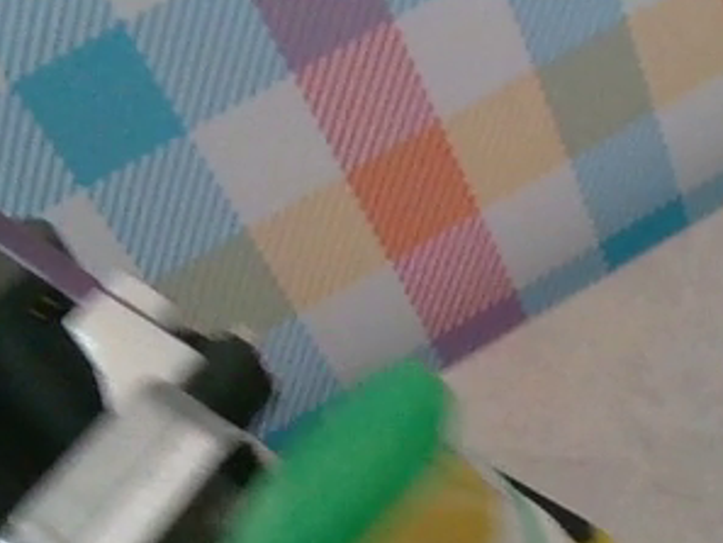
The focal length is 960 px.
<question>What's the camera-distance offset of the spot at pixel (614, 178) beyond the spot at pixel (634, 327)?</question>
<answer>12.2 cm</answer>
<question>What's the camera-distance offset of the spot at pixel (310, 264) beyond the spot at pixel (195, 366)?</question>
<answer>59.0 cm</answer>
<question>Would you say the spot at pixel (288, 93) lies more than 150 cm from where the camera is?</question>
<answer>no</answer>
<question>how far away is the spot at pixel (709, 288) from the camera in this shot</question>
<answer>70.4 cm</answer>
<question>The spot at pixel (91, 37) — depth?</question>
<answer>67.6 cm</answer>
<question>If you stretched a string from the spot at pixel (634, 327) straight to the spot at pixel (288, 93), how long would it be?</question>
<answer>31.1 cm</answer>
